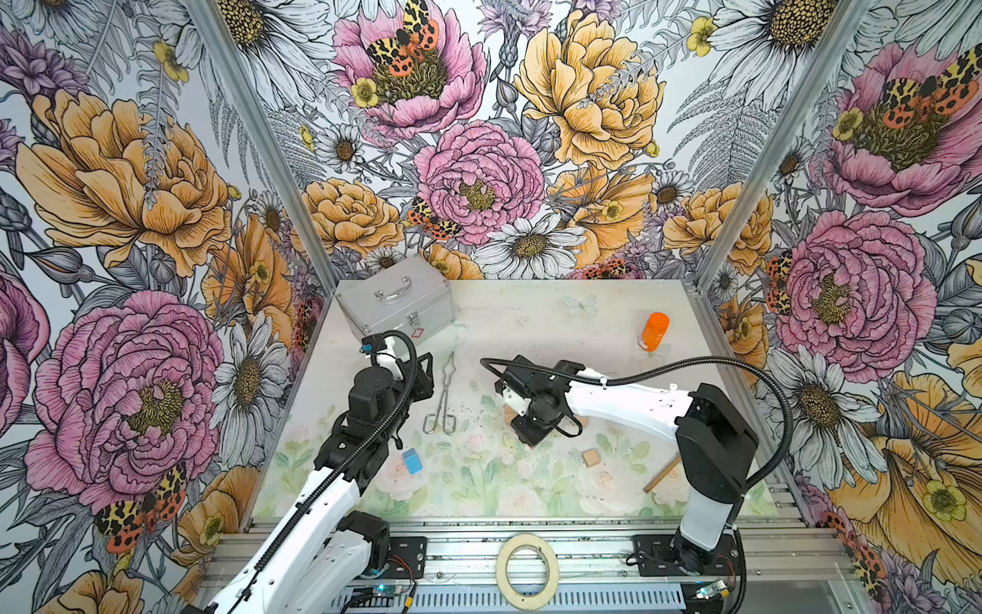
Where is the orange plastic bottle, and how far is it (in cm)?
(658, 323), 101.5 cm
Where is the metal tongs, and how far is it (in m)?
(449, 419), 0.932 m
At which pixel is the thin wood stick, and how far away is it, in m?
(663, 473), 0.859 m
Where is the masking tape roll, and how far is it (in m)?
(533, 539), 0.748 m
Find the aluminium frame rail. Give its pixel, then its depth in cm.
(422, 552), 75.3 cm
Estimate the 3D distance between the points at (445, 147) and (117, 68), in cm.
56.7
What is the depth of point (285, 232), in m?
1.005
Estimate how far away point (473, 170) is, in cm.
98.2
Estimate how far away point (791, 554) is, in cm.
77.6
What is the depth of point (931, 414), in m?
0.620
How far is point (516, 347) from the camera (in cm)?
107.6
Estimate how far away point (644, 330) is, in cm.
104.9
